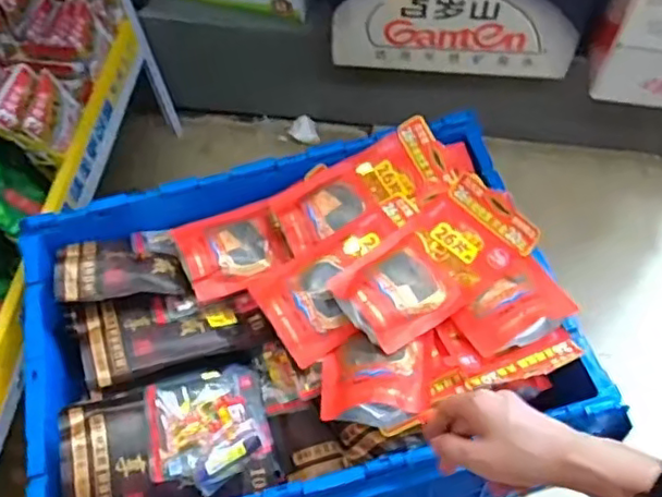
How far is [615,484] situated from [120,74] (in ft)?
3.126

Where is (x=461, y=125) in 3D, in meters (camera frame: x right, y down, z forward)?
(0.167, -0.157, 0.837)

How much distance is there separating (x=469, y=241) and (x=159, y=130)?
2.800 feet

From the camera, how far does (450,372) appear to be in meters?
0.665

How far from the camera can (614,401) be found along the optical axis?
2.084ft

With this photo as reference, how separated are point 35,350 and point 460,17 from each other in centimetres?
72.1

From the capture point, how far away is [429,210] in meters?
0.762

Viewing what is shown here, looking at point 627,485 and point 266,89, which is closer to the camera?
point 627,485

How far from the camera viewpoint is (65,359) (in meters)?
0.754

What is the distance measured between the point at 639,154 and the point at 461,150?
58.6cm

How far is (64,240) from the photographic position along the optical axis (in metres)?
0.799

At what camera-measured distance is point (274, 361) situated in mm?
747

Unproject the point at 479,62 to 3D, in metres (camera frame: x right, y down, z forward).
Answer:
(0.236, -0.294, 1.036)

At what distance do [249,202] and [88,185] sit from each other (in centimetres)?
31.0

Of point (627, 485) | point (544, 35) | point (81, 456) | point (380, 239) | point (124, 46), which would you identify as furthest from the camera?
point (124, 46)

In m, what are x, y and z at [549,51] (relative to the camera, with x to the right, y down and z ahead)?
(0.332, -0.299, 0.995)

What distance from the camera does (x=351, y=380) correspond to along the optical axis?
2.144ft

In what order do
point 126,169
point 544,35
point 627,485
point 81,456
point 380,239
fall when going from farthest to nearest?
point 126,169
point 544,35
point 380,239
point 81,456
point 627,485

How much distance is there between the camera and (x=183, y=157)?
129.3 centimetres

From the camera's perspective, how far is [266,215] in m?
0.819

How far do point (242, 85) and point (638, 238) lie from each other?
2.731ft

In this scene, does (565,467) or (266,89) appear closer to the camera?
(565,467)
